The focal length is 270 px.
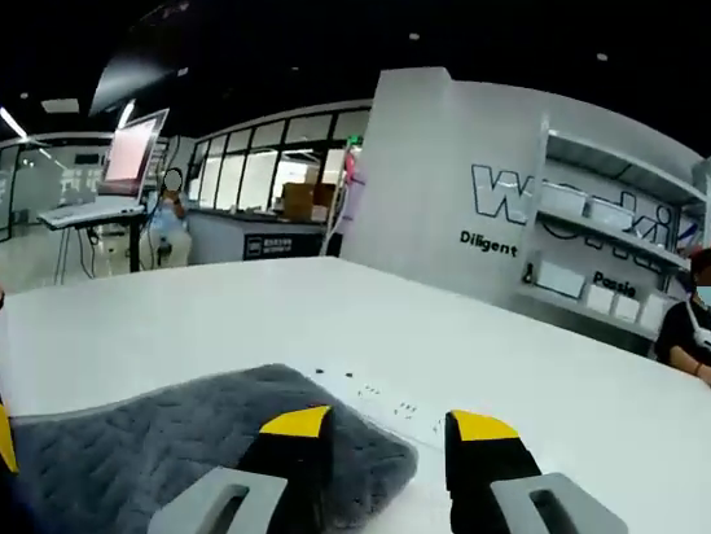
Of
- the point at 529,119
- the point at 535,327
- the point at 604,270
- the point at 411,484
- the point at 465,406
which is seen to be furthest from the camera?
the point at 529,119

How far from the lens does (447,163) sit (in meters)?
2.26

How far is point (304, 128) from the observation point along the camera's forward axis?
3.74 m

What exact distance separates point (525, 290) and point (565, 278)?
1.404 ft

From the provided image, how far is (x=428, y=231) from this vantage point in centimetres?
239.8

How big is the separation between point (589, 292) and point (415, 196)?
1.70 meters

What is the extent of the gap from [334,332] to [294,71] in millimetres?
3412

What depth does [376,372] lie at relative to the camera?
0.30m

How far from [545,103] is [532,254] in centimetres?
148.7

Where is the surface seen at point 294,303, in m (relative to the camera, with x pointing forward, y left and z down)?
(0.481, 0.110, 0.065)

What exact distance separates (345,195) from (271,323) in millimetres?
2223

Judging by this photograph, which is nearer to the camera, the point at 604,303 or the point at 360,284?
the point at 360,284

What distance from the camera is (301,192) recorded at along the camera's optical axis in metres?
3.09

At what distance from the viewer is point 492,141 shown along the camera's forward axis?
6.761ft

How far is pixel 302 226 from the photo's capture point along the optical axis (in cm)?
239.0

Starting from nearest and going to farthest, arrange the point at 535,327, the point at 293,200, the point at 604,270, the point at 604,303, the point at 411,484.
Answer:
the point at 411,484 → the point at 535,327 → the point at 604,303 → the point at 604,270 → the point at 293,200

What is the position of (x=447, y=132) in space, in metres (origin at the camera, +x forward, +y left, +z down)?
(2.213, -0.810, -1.255)

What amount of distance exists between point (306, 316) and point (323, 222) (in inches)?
94.29

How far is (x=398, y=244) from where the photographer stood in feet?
8.18

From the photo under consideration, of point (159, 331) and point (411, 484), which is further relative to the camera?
point (159, 331)

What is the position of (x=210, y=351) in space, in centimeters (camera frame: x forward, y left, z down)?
(27.5, 17.0, 9.4)

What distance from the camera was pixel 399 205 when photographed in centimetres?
245.3

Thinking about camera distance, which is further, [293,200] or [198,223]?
[293,200]
